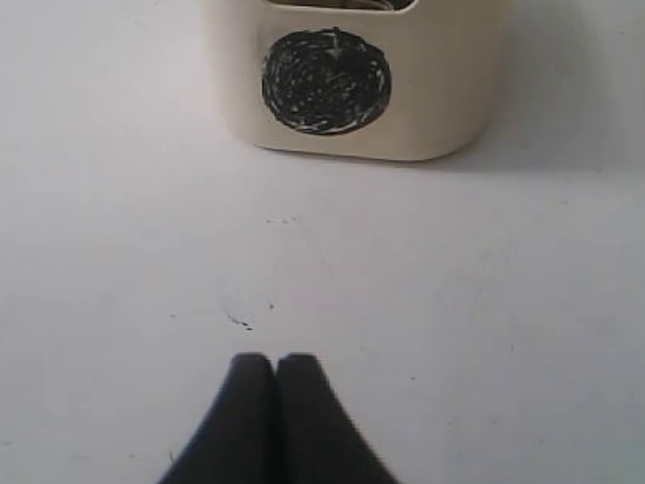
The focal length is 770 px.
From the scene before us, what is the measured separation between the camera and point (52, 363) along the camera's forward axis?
0.32m

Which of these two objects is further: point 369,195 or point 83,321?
point 369,195

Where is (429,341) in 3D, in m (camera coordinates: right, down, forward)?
(0.044, 0.041, 0.328)

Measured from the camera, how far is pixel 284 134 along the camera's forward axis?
0.42 metres

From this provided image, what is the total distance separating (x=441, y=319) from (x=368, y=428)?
6.5 cm

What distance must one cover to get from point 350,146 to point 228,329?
5.29 inches

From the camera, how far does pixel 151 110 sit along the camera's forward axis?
1.538 feet

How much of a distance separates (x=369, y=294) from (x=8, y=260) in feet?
0.57

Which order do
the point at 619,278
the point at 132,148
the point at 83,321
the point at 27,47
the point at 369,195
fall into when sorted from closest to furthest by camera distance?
the point at 83,321 < the point at 619,278 < the point at 369,195 < the point at 132,148 < the point at 27,47

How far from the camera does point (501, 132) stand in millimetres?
448

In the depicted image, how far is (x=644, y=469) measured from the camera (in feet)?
0.94

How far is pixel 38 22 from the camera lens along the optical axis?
565 millimetres

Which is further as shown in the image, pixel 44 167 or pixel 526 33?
pixel 526 33

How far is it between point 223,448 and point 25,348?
0.26 meters

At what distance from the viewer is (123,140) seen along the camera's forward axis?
443 mm

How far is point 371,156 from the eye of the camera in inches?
16.53

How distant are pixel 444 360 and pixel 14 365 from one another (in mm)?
177

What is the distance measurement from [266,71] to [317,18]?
42mm

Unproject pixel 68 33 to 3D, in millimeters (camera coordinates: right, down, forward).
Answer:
(-186, -153, 550)

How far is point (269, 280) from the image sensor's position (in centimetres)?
35.5

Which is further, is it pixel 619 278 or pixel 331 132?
pixel 331 132

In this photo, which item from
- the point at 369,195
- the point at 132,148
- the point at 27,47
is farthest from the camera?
the point at 27,47

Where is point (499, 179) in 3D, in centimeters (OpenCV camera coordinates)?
(9.3, -3.3, 41.4)
